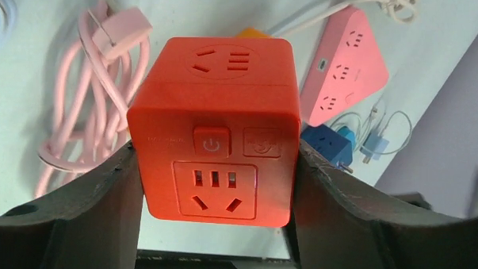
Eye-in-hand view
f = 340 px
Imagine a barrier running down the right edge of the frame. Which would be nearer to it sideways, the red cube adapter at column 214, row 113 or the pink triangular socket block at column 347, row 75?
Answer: the pink triangular socket block
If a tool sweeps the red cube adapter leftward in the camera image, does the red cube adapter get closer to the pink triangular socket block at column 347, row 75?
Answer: no
